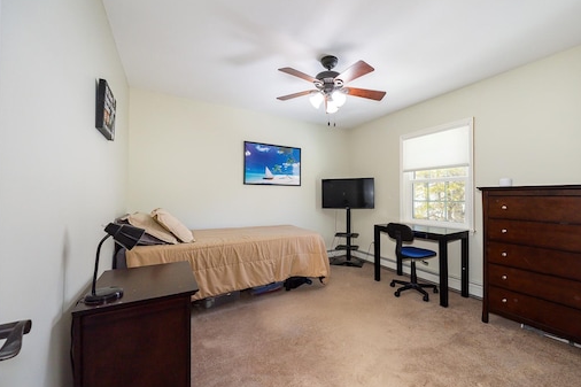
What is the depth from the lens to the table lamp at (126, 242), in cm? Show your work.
Opposite edges: (125, 223), (98, 305)
Actual size across the view: about 40.2 cm
Apparent size = sqrt((125 - 98)^2 + (305 - 223)^2) = 86 px
Focal length: about 260 px
Depth = focal length * actual size / apparent size = 260 * 40.2 / 86 = 121.5 cm
